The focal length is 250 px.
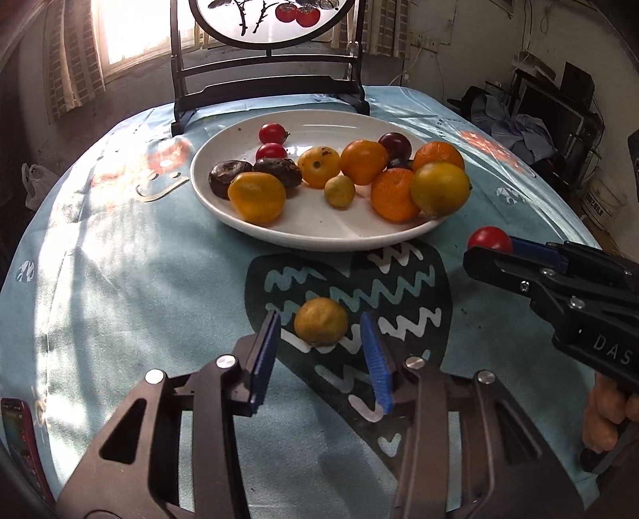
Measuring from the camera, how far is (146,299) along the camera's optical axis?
0.139 metres

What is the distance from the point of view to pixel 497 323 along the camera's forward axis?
0.142 m

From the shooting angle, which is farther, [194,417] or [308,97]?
[308,97]

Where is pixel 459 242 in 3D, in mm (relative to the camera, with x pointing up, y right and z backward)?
(9, 122, -191)

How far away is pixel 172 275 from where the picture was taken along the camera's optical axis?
0.154m

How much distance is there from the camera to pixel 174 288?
148mm

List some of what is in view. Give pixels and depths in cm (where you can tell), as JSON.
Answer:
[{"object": "small yellow-green citrus", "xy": [320, 321], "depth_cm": 12.2}, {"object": "red tomato", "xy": [490, 238], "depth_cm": 11.1}, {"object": "white plate", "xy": [319, 236]}, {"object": "red phone", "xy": [20, 435]}, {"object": "round painted screen", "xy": [267, 24]}, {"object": "light blue tablecloth", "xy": [119, 279], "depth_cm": 14.5}]

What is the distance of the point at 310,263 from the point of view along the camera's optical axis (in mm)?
168

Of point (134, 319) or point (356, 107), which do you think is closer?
point (134, 319)

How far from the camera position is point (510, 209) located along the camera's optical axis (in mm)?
222

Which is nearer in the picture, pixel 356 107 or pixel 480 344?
pixel 480 344

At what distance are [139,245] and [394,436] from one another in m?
0.230

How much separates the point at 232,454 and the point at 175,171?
290 millimetres

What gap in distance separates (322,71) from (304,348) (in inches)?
44.29

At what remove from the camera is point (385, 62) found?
0.848 meters

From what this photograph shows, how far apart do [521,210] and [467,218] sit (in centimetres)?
9.0

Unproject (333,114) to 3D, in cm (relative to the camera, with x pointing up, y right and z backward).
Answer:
(19.1, 1.9, -29.9)

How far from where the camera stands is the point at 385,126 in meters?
0.285
